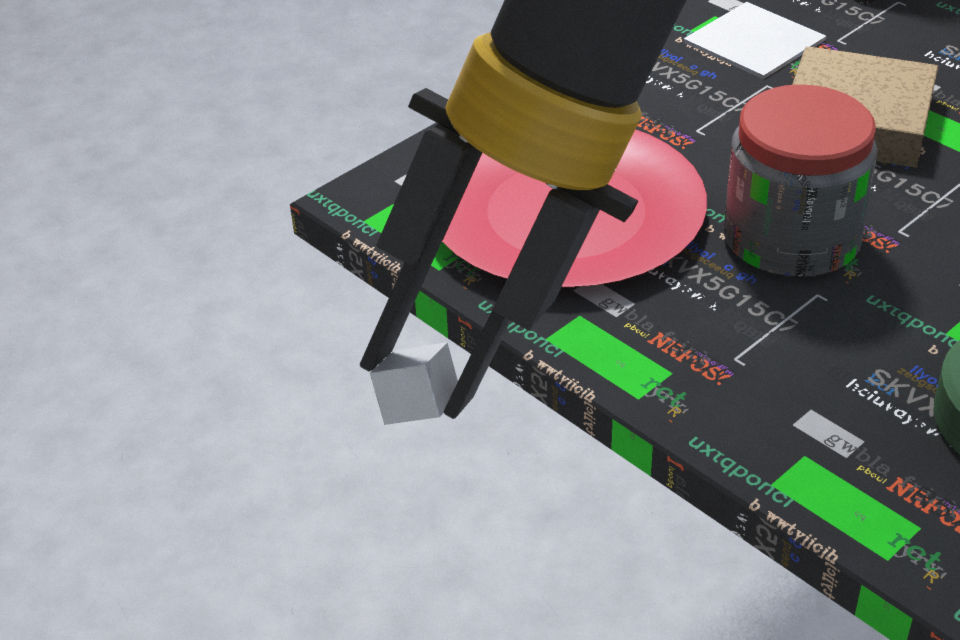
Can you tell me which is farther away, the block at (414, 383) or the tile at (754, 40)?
In terms of distance to the camera, between the block at (414, 383) and the tile at (754, 40) the larger belongs to the tile.
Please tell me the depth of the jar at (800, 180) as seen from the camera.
Seen from the camera, the jar at (800, 180) lies at a depth of 88.6 cm.
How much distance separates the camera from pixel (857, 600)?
Measured from the camera, pixel (857, 600) is 76.6 cm away.
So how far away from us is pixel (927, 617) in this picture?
The estimated depth of pixel (927, 617) from the camera is 73.7 cm.
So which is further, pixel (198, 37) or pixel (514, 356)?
Comparing how far pixel (198, 37) and pixel (514, 356) are from the camera, the farther is pixel (198, 37).
